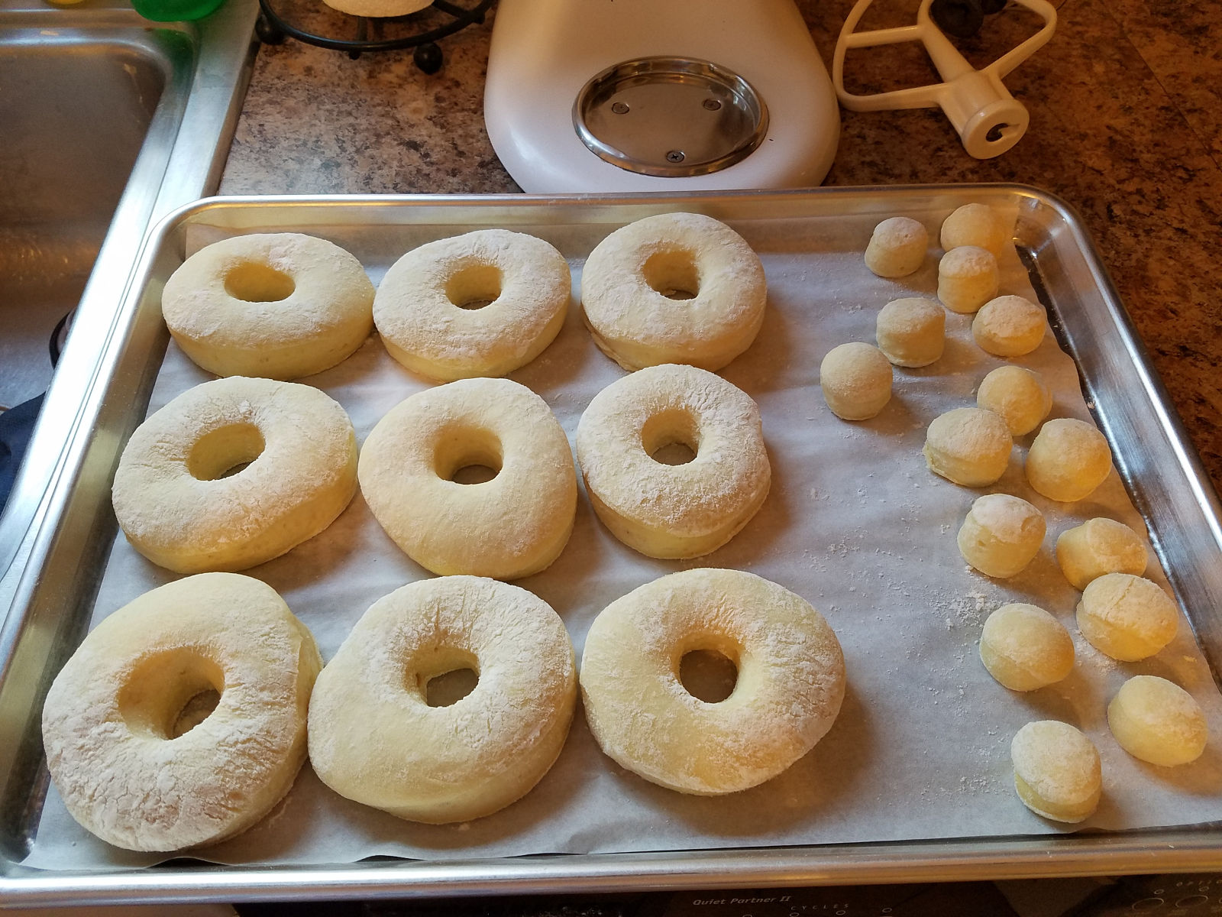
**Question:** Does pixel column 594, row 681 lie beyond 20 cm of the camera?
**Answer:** Yep

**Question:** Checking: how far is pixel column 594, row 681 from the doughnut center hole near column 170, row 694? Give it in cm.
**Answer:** From pixel column 594, row 681 to the doughnut center hole near column 170, row 694 it is 15.3 cm.

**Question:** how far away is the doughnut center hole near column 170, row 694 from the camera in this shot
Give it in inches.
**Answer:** Looking through the camera, the doughnut center hole near column 170, row 694 is about 16.7 in away.

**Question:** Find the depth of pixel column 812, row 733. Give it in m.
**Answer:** From the lens, pixel column 812, row 733 is about 0.409 m away.

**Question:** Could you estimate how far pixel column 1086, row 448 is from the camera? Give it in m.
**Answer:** From where the picture was taken, pixel column 1086, row 448 is about 0.469 m away.

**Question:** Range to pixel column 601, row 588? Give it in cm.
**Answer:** In this image, the depth of pixel column 601, row 588 is roughly 46.4 cm.

